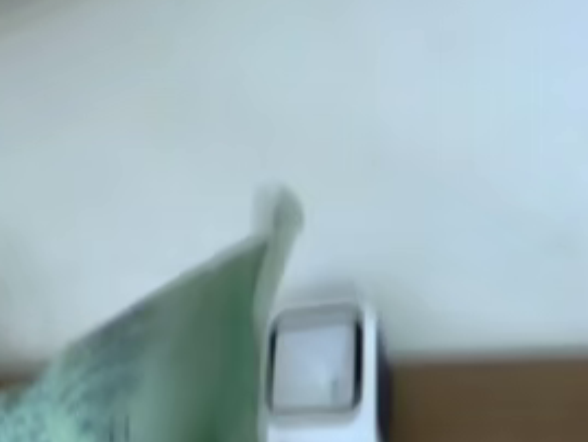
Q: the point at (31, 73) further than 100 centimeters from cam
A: No.
